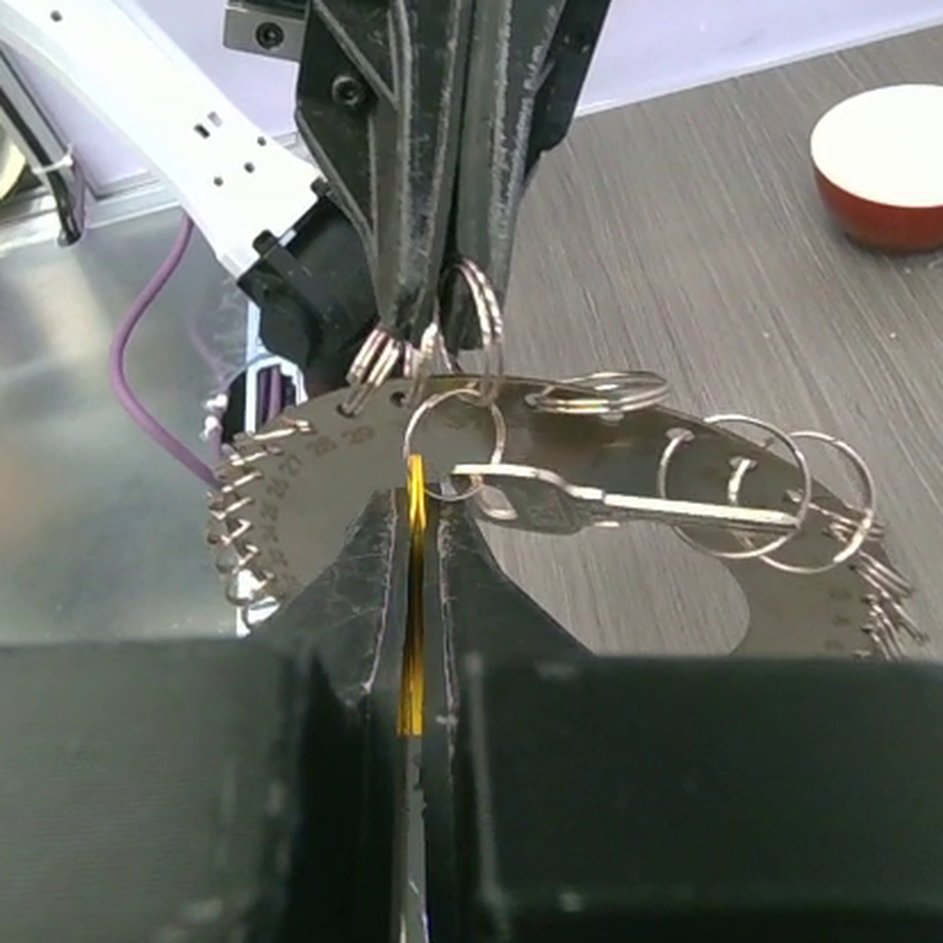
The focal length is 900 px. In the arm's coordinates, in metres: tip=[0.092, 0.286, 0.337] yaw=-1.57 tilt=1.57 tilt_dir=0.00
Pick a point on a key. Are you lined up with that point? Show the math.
Key: at (545, 506)
Going straight down, the gripper lands at: (588, 907)
Gap right in the picture ≈ 0.019 m, ignoring height (the point only appears left of the landing spot because of the viewpoint)
Gap up in the picture ≈ 0.003 m
Picture right, in the arm's axes = (cos(yaw), sin(yaw)) = (cos(-1.57), sin(-1.57)) = (0.001, -1.000)
Picture up, in the arm's axes = (-sin(yaw), cos(yaw)) = (1.000, 0.001)
Move = gap right × picture right + gap up × picture up = 0.019 × (0.001, -1.000) + 0.003 × (1.000, 0.001) = (0.003, -0.019) m
Goal = tip + move = (0.092, 0.286) + (0.003, -0.019) = (0.095, 0.267) m
Distance to move = √(0.003² + (-0.019)²) = 0.019 m
Lined up (within 0.02 m)? 0.019 < 0.02, so yes
